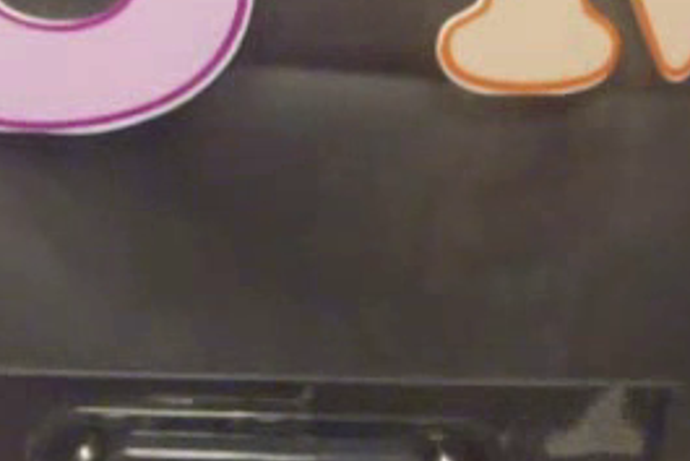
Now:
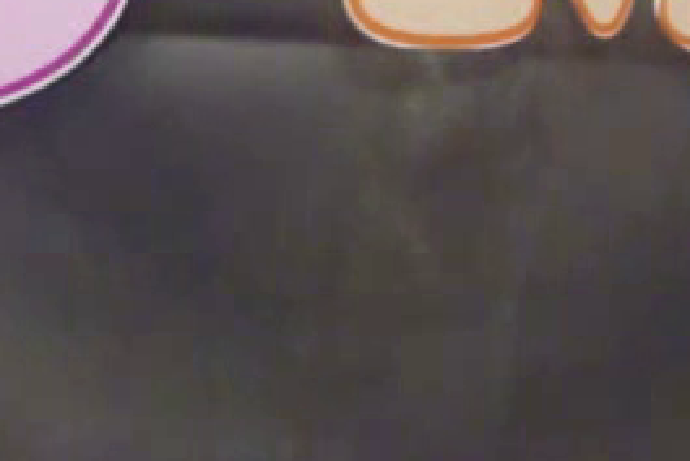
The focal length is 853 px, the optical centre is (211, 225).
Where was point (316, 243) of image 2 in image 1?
[396, 253]
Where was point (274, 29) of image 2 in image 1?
[379, 66]
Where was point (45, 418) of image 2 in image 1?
[161, 382]
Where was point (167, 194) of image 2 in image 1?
[272, 207]
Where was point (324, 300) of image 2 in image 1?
[399, 300]
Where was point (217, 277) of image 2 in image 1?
[310, 277]
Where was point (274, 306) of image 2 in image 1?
[357, 302]
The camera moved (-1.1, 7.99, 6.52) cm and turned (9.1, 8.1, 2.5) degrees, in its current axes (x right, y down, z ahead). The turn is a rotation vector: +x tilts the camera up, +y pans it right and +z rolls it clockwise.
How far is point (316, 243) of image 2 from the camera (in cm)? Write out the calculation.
In image 1: (396, 253)
Lens distortion: small
With the camera's turn undone = (396, 253) rotated by (-9.1, -8.1, -2.5) degrees = (279, 383)
Disparity in y = 383 - 243 = 140 px
Pixels from centre = 383 - 225 = 158 px
Depth = (focal length * move down - pixels from centre * move ahead) / disparity = (853 * 7.99 - 158 * 6.52) / 140 = (6815.47 - 1030.16) / 140 = 5785.31 / 140 = 41.3 cm
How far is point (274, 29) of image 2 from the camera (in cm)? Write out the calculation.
In image 1: (379, 66)
Lens distortion: too large to triangulate
Depth by eye ≈ 39.5 cm
